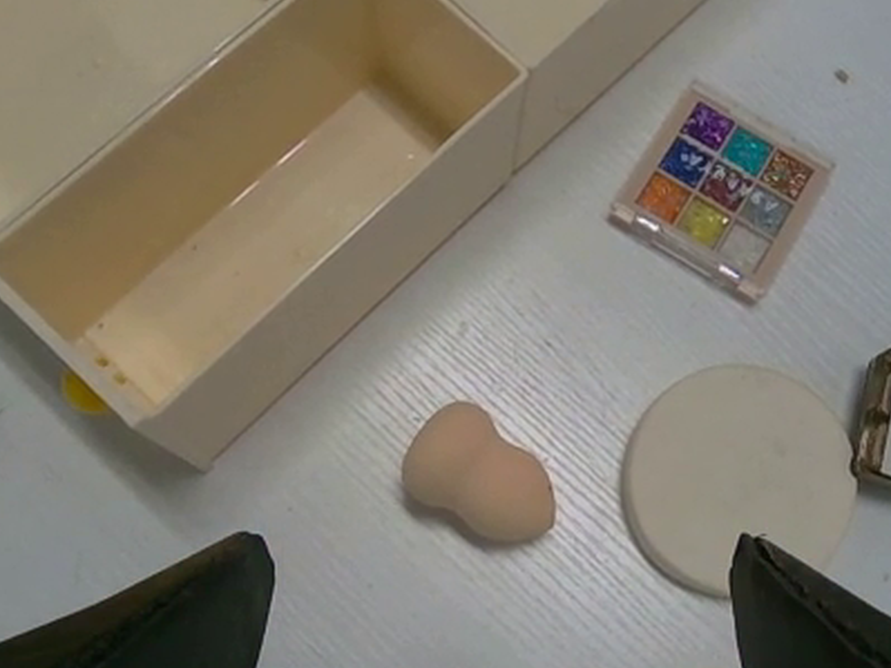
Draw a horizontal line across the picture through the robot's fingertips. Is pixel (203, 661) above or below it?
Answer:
below
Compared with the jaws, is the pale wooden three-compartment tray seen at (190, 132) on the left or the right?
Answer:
left
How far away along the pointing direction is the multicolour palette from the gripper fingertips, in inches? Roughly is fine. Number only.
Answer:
9
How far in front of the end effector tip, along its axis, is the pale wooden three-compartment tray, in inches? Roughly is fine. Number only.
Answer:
7
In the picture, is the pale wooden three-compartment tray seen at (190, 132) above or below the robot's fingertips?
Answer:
above
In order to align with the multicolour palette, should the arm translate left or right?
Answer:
right
